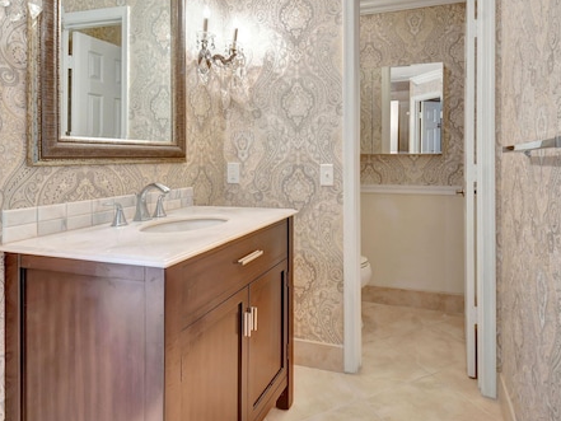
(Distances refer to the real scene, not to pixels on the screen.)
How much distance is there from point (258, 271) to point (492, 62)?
1472 millimetres

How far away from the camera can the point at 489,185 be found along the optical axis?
76.4 inches

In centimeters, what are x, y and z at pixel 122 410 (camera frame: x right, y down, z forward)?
(-41, 53, 117)

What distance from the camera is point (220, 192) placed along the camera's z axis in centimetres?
249

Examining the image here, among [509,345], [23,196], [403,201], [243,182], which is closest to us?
[23,196]

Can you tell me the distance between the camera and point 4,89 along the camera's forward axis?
1.31m

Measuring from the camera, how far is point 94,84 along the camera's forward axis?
1.66 m

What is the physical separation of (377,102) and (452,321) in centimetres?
176

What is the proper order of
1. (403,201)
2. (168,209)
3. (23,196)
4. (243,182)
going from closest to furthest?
(23,196), (168,209), (243,182), (403,201)

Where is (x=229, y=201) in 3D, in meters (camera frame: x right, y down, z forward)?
(-0.29, -0.06, 2.50)

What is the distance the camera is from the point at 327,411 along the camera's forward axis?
6.36 ft

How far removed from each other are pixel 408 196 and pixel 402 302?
0.84m

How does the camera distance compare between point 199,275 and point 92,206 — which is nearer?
point 199,275

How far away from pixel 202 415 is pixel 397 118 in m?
2.59

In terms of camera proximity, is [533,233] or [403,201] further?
[403,201]

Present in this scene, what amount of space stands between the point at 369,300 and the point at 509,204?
1846 mm

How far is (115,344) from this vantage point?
1161 millimetres

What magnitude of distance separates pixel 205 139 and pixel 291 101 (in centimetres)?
52

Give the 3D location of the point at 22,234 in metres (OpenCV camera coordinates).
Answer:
(-0.79, 0.07, 1.38)

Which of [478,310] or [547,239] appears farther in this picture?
[478,310]

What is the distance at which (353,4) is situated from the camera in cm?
213

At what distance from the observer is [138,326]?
3.69 ft

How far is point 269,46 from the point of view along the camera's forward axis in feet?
7.65
